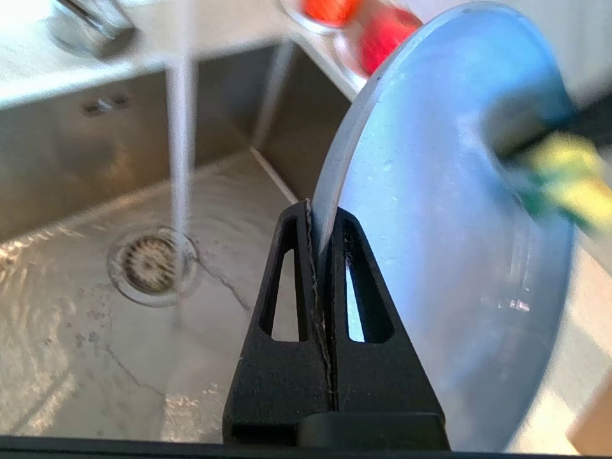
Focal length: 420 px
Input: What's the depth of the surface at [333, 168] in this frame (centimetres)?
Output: 12.4
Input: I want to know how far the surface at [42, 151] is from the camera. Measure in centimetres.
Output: 41.2
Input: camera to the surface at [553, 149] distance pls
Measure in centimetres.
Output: 19.9
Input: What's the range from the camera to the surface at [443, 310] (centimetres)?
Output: 19.8
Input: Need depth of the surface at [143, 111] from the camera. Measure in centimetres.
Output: 46.6
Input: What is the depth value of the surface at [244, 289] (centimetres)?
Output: 56.2
